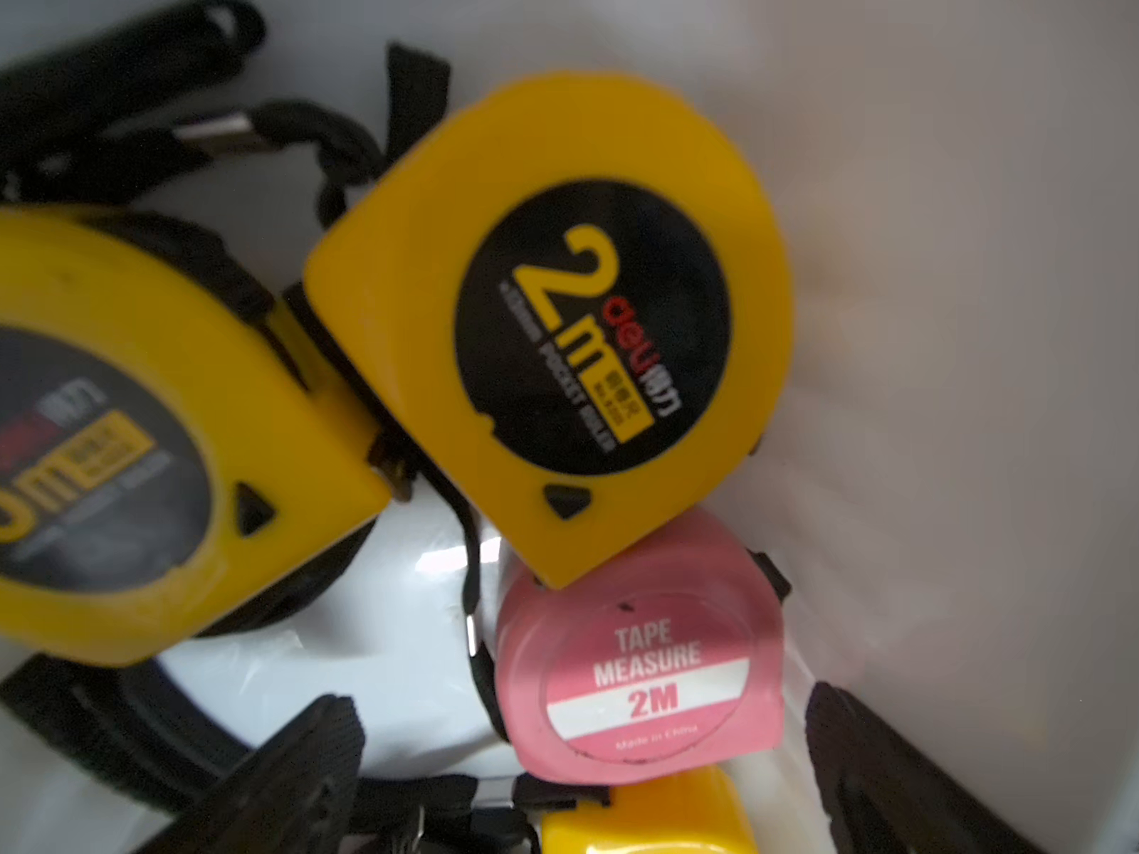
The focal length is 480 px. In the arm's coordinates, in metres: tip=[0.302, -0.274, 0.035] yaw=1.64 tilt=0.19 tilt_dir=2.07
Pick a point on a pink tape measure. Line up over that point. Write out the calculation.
Pink tape measure: pixel (641, 664)
Spot straight below the gripper: (584, 715)
Gap right in the image ≈ 0.011 m
Gap up in the image ≈ 0.012 m
Image right, in the arm's axes = (cos(yaw), sin(yaw)) = (cos(1.64), sin(1.64)) = (-0.069, 0.998)
Image up, in the arm's axes = (-sin(yaw), cos(yaw)) = (-0.998, -0.069)
Move = gap right · image right + gap up · image up = 0.011 · (-0.069, 0.998) + 0.012 · (-0.998, -0.069) = (-0.013, 0.010) m
Goal = tip + move = (0.302, -0.274) + (-0.013, 0.010) = (0.289, -0.264) m
Length of the move = √((-0.013)² + 0.010²) = 0.016 m
Lined up before moving (within 0.02 m)? 0.016 < 0.02, so yes
